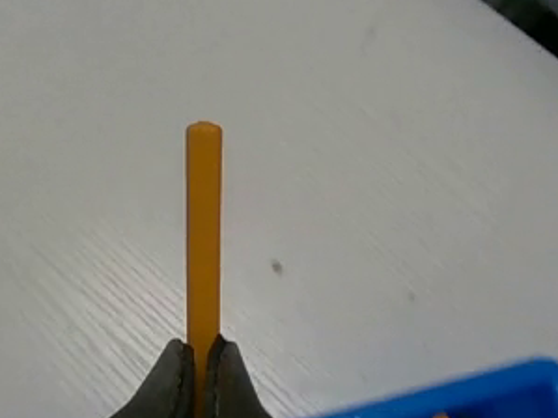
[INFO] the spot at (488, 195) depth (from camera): 42.3 centimeters
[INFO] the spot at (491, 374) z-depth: 29.6 centimeters
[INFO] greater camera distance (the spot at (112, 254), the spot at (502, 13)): the spot at (502, 13)
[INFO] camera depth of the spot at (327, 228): 40.4 centimeters
